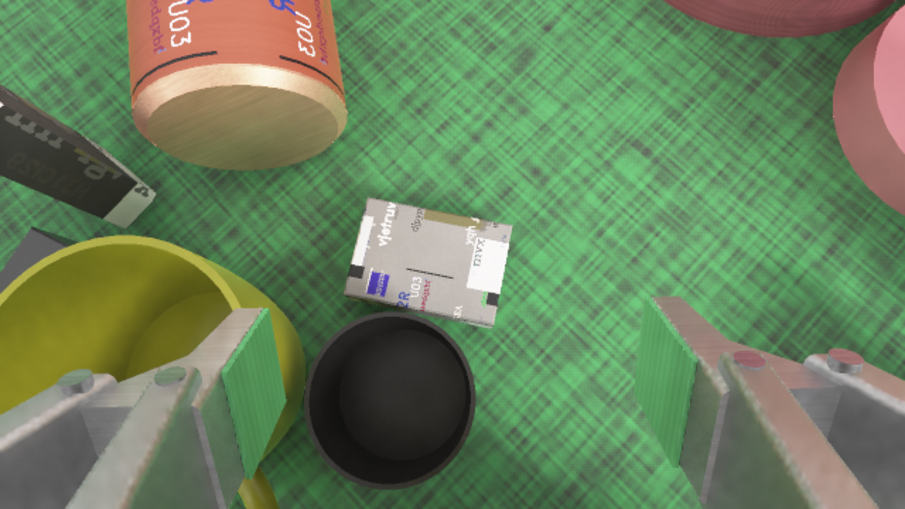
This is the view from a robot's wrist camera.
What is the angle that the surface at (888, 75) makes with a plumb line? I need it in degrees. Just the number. 90
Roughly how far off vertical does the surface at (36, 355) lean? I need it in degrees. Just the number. 2
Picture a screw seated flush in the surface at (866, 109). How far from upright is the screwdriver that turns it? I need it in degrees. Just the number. 90
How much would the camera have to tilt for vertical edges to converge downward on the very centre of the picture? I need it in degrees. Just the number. 13
